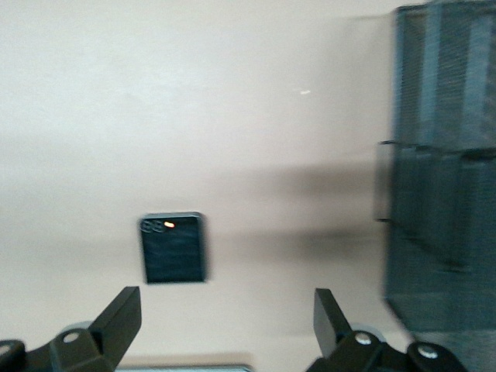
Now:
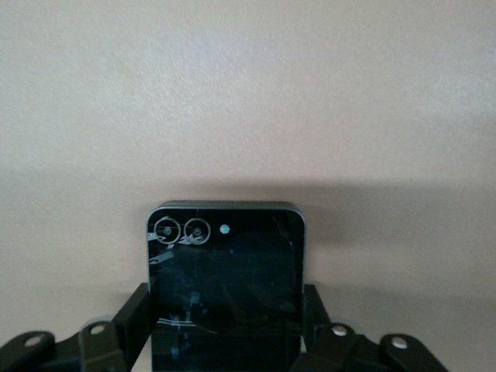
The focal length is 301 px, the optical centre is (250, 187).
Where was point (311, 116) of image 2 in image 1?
[201, 172]
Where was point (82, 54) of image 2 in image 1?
[101, 154]
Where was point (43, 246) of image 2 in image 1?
[92, 236]
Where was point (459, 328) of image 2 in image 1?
[279, 258]
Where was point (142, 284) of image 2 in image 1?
on the gripper
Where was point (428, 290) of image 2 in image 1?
[263, 242]
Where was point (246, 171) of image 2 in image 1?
[176, 197]
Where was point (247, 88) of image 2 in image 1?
[172, 163]
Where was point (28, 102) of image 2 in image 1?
[80, 175]
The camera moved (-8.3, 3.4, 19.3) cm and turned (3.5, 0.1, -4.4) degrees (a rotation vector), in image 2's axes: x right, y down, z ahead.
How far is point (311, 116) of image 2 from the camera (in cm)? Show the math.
In image 1: (201, 172)
Lens distortion: small
With the camera's turn undone = (201, 172) rotated by (-3.5, -0.1, 4.4) degrees = (201, 187)
Shift in x = 201 − 311 = -110 px
Pixels from centre = 201 − 250 = -49 px
Depth = (focal length × move right − pixels from centre × move ahead) / shift = (301 × (-8.3) − (-49) × 19.3) / (-110) = (-2498.3 − (-945.7)) / (-110) = -1552.6 / (-110) = 14.1 cm
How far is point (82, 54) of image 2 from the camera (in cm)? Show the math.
In image 1: (101, 154)
Lens distortion: small
With the camera's turn undone = (101, 154) rotated by (-3.5, -0.1, 4.4) degrees = (103, 161)
Shift in y = 161 − 54 = 107 px
Pixels from centre = 161 − 187 = -26 px
Depth = (focal length × move down − pixels from centre × move ahead) / shift = (301 × 3.4 − (-26) × 19.3) / 107 = (1023.4 − (-501.8)) / 107 = 1525.2 / 107 = 14.3 cm
